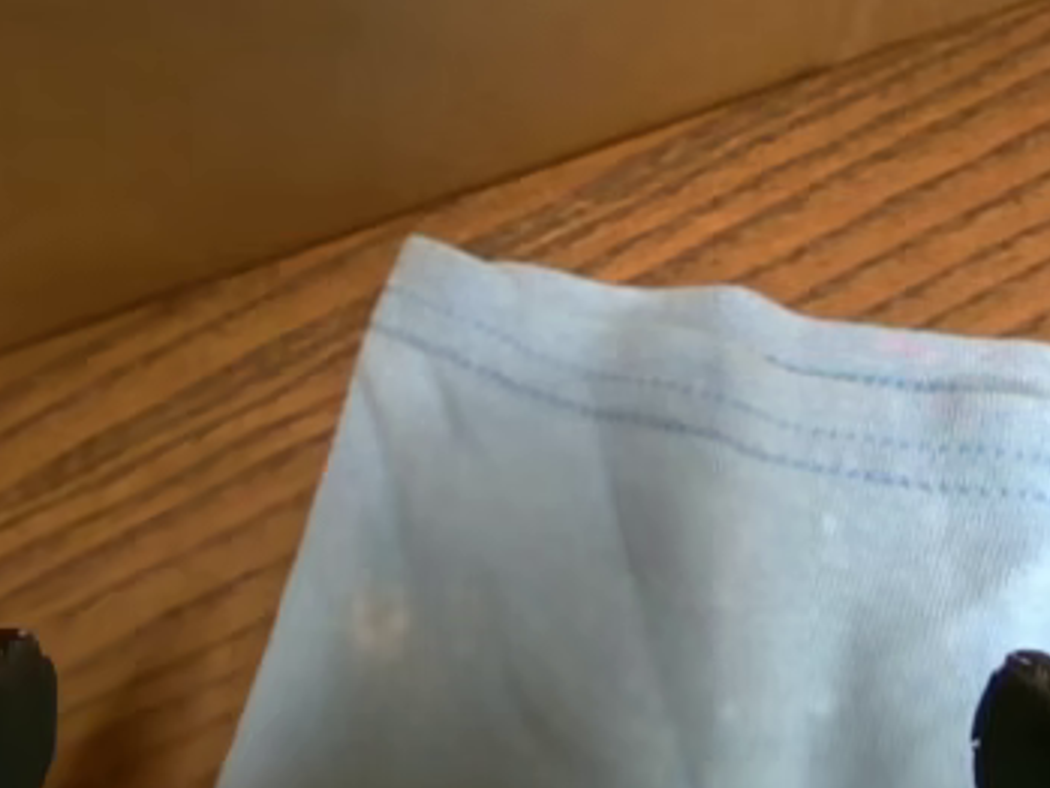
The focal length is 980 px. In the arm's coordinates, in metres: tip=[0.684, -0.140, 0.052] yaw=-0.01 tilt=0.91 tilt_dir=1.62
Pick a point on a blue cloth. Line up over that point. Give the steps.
Blue cloth: at (711, 518)
Going straight down, the gripper lands at: (540, 727)
Error right in the image ≈ 0.026 m
Error up in the image ≈ 0.029 m
Image right, in the arm's axes = (cos(yaw), sin(yaw)) = (cos(-0.01), sin(-0.01)) = (1.000, -0.010)
Image up, in the arm's axes = (-sin(yaw), cos(yaw)) = (0.010, 1.000)
Move = error right × image right + error up × image up = 0.026 × (1.000, -0.010) + 0.029 × (0.010, 1.000) = (0.026, 0.029) m
New position = tip + move = (0.684, -0.140) + (0.026, 0.029) = (0.710, -0.111) m
Length of the move = √(0.026² + 0.029²) = 0.039 m
Lined up to begin with (within 0.02 m)? 0.039 ≥ 0.02, so no
